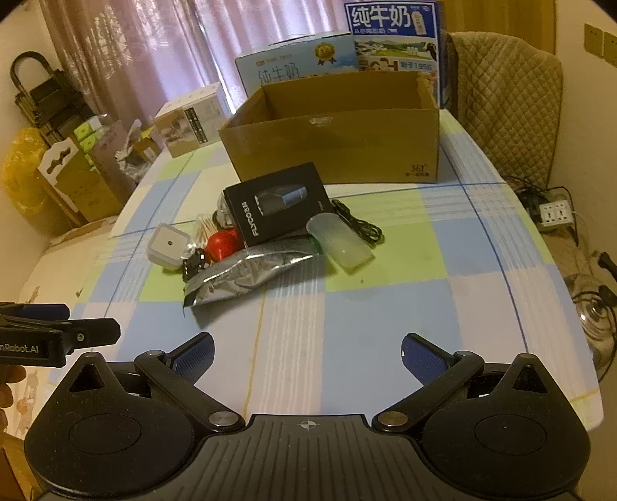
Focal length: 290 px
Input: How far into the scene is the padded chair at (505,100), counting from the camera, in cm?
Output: About 57.6 cm.
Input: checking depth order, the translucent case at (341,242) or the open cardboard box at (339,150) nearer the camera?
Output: The translucent case is the nearer one.
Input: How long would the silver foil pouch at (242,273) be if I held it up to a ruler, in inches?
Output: It measures roughly 6.7 in.
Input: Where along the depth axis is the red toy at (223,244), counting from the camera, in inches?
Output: Looks like 14.7 in.
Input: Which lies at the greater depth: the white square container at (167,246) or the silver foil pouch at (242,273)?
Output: I'd go with the white square container.
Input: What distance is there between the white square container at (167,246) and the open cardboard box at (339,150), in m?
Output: Around 0.293 m, point to point.
